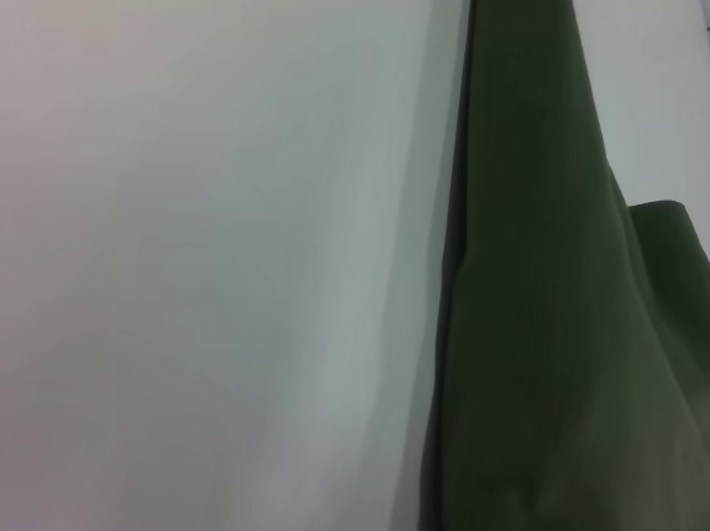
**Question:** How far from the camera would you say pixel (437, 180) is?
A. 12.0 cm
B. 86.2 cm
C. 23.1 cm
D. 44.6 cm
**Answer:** C. 23.1 cm

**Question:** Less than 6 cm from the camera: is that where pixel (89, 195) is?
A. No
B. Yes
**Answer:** A. No

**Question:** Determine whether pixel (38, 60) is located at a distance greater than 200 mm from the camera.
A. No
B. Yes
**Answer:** A. No

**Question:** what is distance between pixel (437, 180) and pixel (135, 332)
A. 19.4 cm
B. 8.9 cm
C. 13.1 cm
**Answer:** C. 13.1 cm

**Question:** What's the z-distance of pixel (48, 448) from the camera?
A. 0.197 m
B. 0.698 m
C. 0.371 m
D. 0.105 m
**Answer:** D. 0.105 m

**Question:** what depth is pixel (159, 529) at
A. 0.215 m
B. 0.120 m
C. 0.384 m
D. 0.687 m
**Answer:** B. 0.120 m

